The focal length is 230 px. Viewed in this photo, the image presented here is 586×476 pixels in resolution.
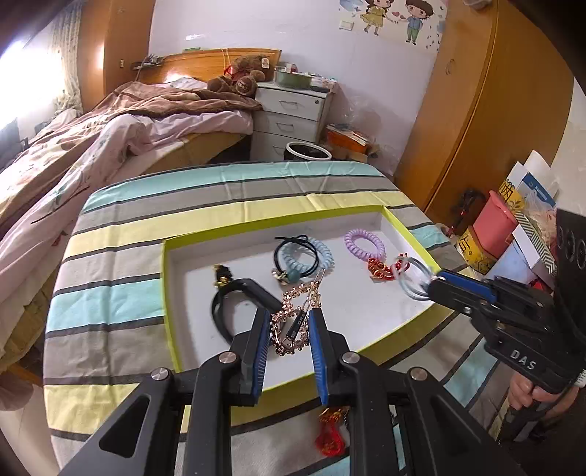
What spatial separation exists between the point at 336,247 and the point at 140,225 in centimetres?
24.7

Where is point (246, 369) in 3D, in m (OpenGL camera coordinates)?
(-0.016, -0.041, -0.074)

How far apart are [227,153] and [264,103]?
14.20 inches

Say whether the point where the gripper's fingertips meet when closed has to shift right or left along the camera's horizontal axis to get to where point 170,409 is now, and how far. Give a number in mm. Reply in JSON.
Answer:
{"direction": "left", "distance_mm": 40}

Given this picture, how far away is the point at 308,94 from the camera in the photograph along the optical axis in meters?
0.957

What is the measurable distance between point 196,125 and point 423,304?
0.970 meters

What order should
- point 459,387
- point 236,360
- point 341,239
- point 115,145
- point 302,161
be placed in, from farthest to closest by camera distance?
1. point 115,145
2. point 302,161
3. point 341,239
4. point 459,387
5. point 236,360

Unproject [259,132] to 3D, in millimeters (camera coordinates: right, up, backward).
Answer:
(-185, 732, -1182)

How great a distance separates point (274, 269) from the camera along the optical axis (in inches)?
8.14

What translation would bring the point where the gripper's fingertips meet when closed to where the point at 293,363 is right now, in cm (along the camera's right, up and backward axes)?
(0.3, -5.0, -3.5)

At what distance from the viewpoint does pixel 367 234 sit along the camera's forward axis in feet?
0.921

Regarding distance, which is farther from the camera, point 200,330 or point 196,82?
point 196,82

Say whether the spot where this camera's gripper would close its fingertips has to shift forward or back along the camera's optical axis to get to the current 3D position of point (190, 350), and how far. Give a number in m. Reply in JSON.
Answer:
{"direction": "forward", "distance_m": 0.025}

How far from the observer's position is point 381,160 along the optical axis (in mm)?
1512

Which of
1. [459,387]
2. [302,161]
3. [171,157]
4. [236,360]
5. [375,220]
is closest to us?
[236,360]

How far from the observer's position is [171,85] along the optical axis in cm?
119.5

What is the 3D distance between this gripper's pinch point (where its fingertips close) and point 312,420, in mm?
92

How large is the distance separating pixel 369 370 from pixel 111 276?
244 millimetres

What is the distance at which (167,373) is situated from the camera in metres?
0.065

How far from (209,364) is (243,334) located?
0.025 metres

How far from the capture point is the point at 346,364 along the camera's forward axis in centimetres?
7.4

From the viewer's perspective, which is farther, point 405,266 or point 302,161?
point 302,161

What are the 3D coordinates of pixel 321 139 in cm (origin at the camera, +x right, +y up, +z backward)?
(19.9, 75.0, -129.6)

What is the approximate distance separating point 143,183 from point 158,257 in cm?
17.3

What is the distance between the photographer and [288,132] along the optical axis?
3.780 feet

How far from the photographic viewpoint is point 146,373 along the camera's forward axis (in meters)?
0.133

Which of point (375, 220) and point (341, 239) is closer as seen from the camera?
point (341, 239)
